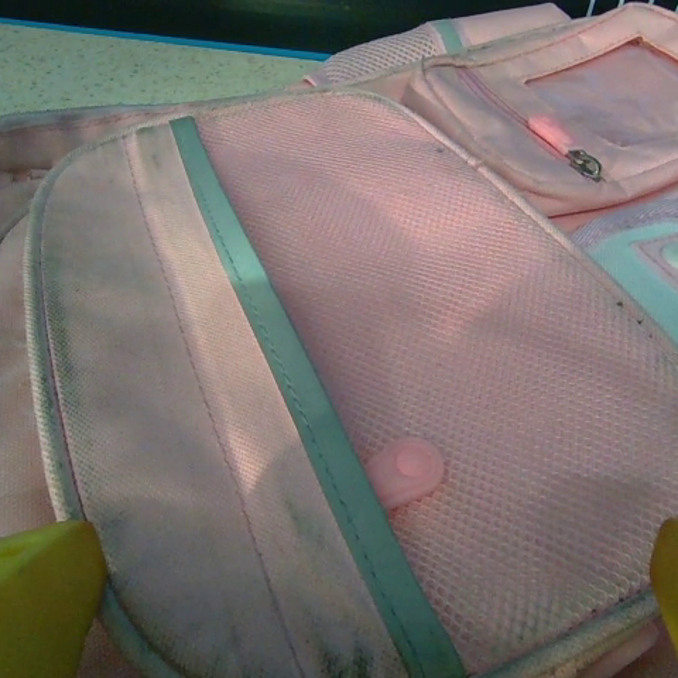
After exchanging the two side halves of this picture, would the right half contain the zip slider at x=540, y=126?
No.
If the zip slider were knocked straight sideways toward the farther of the photo's left and right edges, which edge would it head for, right or left?
Left.
